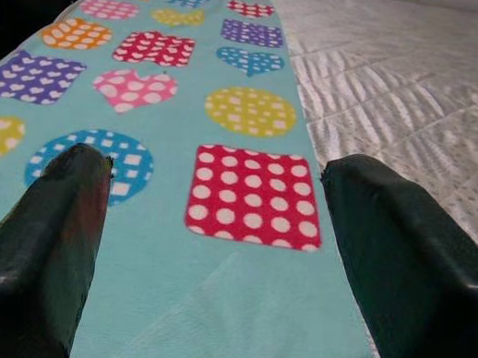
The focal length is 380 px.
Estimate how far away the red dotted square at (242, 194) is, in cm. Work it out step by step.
Real size ~ 13.6 cm
Endpoints: (191, 187), (316, 206)
Size in pixels = sqrt((316 - 191)**2 + (206 - 187)**2) = 126 px
Distance from the camera = focal length * real size / size in pixels = 380 * 13.6 / 126 = 41.0 cm
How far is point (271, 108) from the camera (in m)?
0.562
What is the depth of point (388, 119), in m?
0.587
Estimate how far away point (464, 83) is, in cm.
73.5
